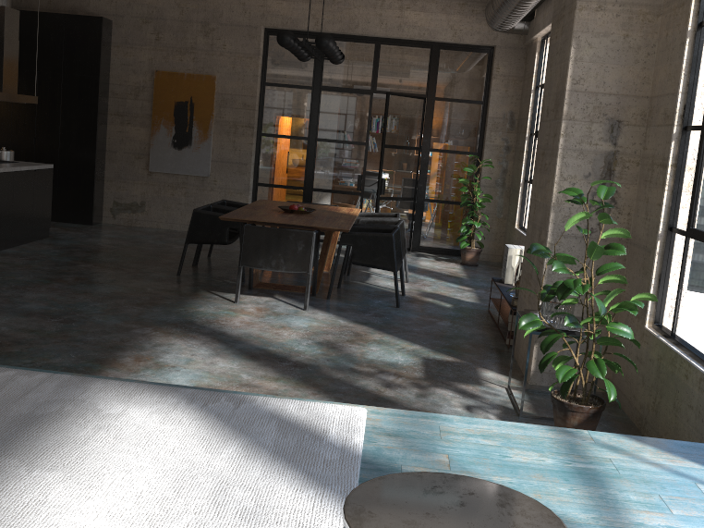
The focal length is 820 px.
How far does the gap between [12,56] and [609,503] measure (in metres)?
8.96

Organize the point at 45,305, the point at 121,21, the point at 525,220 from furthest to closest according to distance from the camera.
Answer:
the point at 121,21
the point at 525,220
the point at 45,305

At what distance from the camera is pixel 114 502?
257 centimetres

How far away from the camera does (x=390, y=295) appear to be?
8.84 m

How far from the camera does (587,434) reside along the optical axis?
3661 millimetres

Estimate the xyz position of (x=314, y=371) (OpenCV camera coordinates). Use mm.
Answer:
(-264, 754, 5785)

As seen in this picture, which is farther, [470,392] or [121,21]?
[121,21]

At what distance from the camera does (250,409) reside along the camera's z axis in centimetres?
354

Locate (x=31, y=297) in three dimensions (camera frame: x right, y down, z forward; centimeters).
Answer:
(-283, 29, 719)

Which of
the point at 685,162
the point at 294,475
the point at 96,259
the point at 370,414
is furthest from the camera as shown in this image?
the point at 96,259

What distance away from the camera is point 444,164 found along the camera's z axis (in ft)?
40.2

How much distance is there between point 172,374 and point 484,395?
6.90 ft

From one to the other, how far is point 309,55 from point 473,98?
357 centimetres

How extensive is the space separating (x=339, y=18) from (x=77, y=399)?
9.35 meters

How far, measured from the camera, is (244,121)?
39.7 feet

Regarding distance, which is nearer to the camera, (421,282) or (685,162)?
(685,162)

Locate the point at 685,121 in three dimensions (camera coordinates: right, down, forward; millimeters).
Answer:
(2049, -874, 5051)

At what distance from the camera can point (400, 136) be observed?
1192 centimetres

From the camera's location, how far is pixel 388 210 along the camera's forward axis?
39.4ft

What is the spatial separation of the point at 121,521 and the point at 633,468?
200 cm

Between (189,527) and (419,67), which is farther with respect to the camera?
(419,67)

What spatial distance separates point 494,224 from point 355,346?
6.05 metres

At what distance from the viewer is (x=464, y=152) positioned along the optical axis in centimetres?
1221
